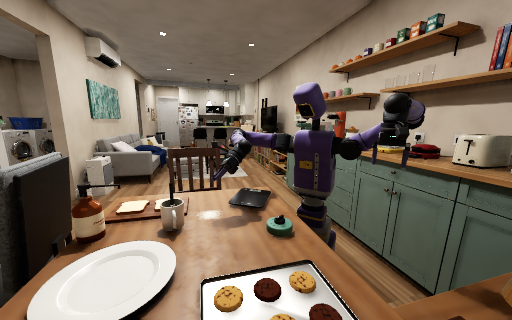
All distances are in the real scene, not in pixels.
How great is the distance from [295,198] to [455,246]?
6.380 ft

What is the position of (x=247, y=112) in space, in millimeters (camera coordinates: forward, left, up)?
(6935, 298, 1665)

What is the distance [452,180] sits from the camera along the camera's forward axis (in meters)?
1.14

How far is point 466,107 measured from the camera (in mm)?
1465

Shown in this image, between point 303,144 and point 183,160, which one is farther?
point 183,160

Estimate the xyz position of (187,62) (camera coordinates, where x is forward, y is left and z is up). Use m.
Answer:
(4.714, 1.632, 2.324)

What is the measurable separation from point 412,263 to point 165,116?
8984 millimetres

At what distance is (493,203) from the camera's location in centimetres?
98.9

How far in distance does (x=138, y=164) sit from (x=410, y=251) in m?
3.73

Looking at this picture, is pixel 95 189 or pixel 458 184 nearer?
pixel 458 184

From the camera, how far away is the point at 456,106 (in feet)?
4.99

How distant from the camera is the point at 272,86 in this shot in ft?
17.31

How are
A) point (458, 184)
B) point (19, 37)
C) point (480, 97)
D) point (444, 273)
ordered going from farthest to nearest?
point (19, 37) → point (480, 97) → point (444, 273) → point (458, 184)

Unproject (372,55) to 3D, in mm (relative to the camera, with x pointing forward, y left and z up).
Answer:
(1966, -1158, 1039)

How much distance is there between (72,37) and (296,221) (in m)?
3.98

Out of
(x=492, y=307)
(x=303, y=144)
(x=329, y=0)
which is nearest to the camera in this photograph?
(x=492, y=307)

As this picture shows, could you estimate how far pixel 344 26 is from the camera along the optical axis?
264.2 cm

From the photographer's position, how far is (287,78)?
14.358 ft

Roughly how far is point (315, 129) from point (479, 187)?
0.93 m

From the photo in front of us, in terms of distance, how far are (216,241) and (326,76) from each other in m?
3.11

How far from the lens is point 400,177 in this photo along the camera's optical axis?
144.6 centimetres

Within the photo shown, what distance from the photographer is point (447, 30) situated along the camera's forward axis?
140.0cm
